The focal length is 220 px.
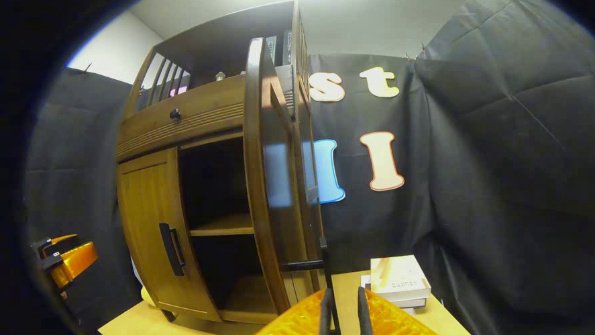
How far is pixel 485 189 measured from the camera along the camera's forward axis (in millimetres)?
526

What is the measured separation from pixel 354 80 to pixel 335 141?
471 millimetres

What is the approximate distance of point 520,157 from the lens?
376 millimetres

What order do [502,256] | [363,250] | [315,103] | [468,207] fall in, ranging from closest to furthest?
[502,256] < [468,207] < [363,250] < [315,103]

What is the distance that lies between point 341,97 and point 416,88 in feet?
1.427

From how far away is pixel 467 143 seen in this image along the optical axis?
637 mm

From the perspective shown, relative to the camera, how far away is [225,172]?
2.677ft

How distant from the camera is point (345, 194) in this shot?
0.931 metres

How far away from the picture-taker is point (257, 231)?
130 mm

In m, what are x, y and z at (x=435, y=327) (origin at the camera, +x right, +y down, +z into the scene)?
(0.311, 0.430, 0.300)

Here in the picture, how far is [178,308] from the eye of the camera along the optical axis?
1.400 ft

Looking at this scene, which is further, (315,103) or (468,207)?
(315,103)

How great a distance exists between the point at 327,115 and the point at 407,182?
1.781 ft

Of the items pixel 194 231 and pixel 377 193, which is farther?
pixel 377 193

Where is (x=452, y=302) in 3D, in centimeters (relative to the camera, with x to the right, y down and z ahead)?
(63.0, 63.3, 56.0)

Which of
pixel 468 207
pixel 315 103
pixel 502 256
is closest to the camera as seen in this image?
pixel 502 256

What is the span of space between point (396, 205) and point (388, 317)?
3.058 feet

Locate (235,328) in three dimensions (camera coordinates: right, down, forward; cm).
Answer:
(-22.1, 51.4, 45.4)

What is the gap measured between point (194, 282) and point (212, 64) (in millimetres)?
977

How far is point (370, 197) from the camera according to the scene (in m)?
0.919

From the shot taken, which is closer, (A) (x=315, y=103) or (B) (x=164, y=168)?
(B) (x=164, y=168)

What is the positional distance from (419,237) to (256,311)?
0.828 meters

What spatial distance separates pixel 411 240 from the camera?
88.3 centimetres
